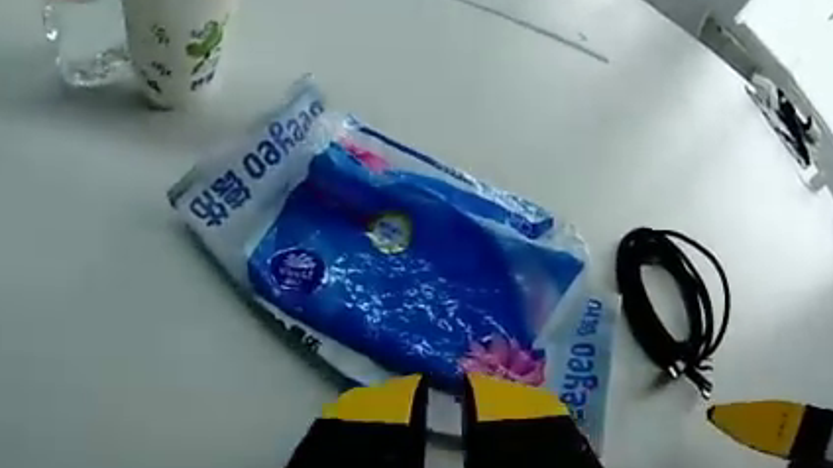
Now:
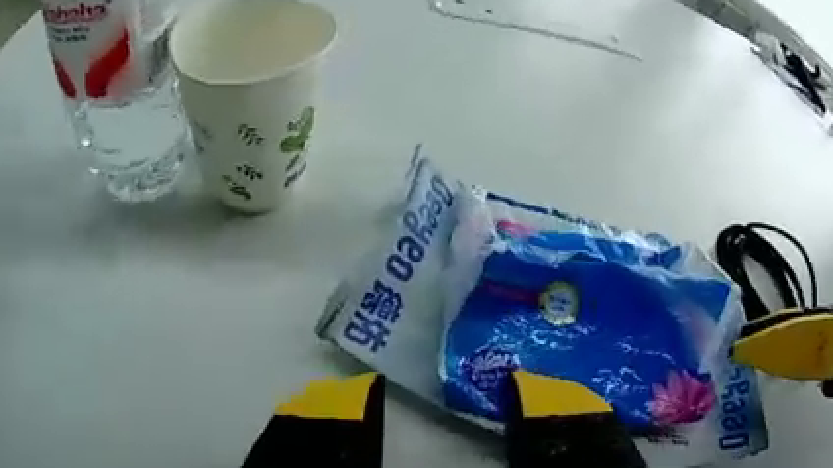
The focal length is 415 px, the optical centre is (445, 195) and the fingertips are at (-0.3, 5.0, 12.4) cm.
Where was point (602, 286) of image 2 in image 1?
[440, 227]
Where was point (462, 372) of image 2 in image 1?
[271, 262]
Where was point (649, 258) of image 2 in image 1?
[522, 226]
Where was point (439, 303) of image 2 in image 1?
[277, 203]
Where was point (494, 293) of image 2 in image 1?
[324, 204]
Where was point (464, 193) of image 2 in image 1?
[335, 119]
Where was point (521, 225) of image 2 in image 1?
[385, 159]
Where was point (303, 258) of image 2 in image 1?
[185, 147]
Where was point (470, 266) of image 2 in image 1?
[302, 171]
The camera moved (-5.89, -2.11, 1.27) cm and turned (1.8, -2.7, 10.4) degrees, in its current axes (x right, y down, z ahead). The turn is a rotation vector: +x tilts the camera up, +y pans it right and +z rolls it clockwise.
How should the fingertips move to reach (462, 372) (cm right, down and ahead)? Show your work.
In image 1: (271, 262)
Lens distortion: too large to triangulate
Depth ≈ 13.7 cm
Right of the camera ≈ 0.6 cm
Down from the camera ≈ 6.3 cm
From the fingertips = (right, down, depth) - fingertips = (0.6, 6.3, 13.7) - (-0.3, 5.0, 12.4) = (0.9, 1.3, 1.3) cm
Is that point where the fingertips would close? maybe
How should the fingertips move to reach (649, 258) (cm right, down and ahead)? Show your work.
In image 1: (522, 226)
Lens distortion: too large to triangulate
Depth ≈ 19.7 cm
Right of the camera ≈ 10.7 cm
Down from the camera ≈ 3.3 cm
From the fingertips = (right, down, depth) - fingertips = (10.7, 3.3, 19.7) - (-0.3, 5.0, 12.4) = (11.0, -1.7, 7.3) cm
Is that point where the fingertips would close? no
